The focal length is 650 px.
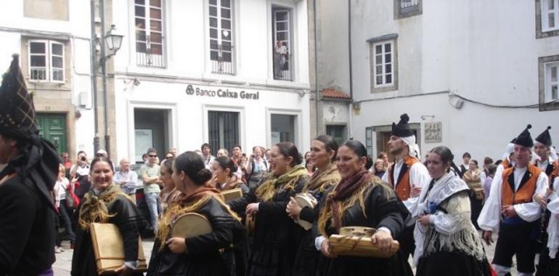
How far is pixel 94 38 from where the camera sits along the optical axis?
17.7 m

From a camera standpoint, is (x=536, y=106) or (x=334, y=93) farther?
(x=334, y=93)

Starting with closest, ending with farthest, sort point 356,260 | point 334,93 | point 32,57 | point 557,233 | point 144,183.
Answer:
point 356,260 < point 557,233 < point 144,183 < point 32,57 < point 334,93

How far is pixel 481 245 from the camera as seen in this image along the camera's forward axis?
595 centimetres

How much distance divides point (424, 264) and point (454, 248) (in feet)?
1.24

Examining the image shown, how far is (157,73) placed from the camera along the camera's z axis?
19.0m

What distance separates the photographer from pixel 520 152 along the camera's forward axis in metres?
7.34

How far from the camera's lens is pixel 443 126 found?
22.7 m

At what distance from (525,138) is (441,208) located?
197 cm

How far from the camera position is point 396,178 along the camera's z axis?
747 centimetres

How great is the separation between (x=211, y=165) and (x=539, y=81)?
622 inches

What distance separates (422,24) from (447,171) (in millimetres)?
17774

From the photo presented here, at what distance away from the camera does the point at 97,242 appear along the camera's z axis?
4898 millimetres

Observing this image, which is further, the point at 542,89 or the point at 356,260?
the point at 542,89

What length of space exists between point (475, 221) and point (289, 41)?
32.3 feet

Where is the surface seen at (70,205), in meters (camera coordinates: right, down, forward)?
(-3.87, 1.25, 12.05)

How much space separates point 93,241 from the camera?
4949 mm

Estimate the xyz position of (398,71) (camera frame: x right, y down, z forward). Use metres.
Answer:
(4.35, -2.42, 23.80)

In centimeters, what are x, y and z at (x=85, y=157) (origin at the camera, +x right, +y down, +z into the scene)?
(-407, 40, 1370)

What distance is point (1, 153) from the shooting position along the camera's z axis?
11.6ft

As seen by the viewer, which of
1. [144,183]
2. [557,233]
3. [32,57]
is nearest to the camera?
[557,233]

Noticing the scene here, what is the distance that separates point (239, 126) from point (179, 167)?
16548mm

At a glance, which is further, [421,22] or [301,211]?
[421,22]
